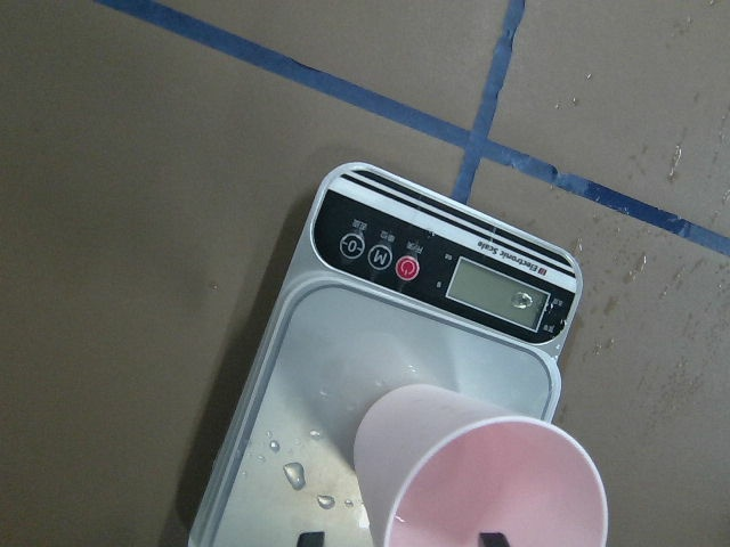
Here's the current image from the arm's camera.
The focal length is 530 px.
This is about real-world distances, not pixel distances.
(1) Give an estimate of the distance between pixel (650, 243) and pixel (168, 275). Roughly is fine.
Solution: Roughly 266 millimetres.
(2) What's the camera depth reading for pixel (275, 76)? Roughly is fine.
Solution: 255 millimetres or so.
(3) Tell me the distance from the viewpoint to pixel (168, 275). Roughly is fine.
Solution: Roughly 250 millimetres.
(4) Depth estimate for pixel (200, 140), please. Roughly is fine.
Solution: Estimated at 250 millimetres.
